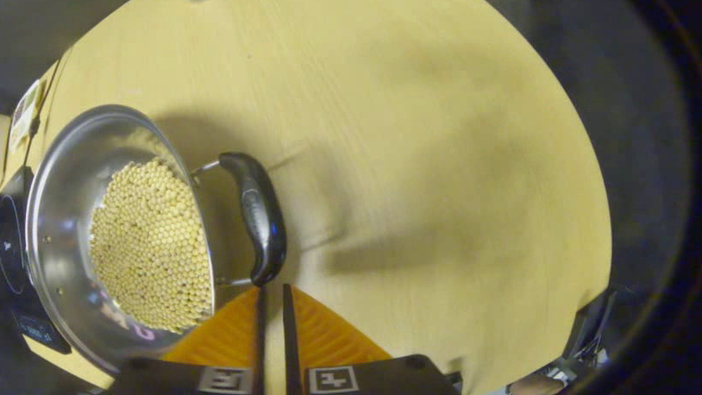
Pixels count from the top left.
Looking at this photo, what's the depth of the spot at column 60, row 216, in m? -> 0.179 metres
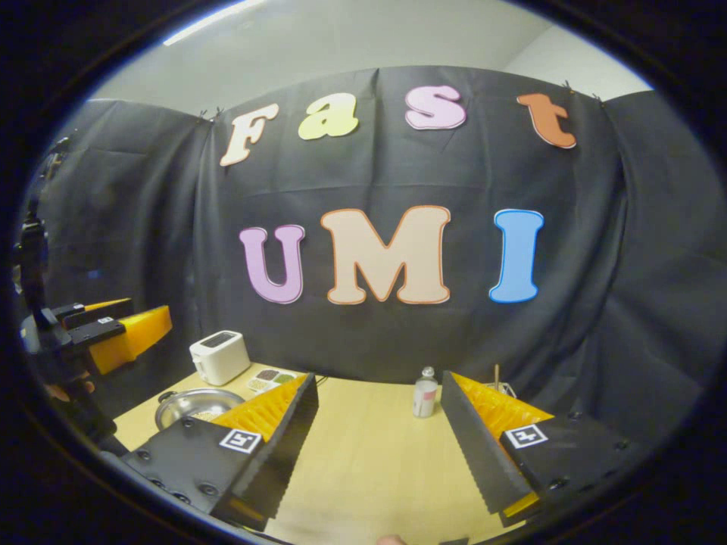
Looking at this photo, what's the depth of the spot at column 444, row 163, in m? -> 0.568 metres
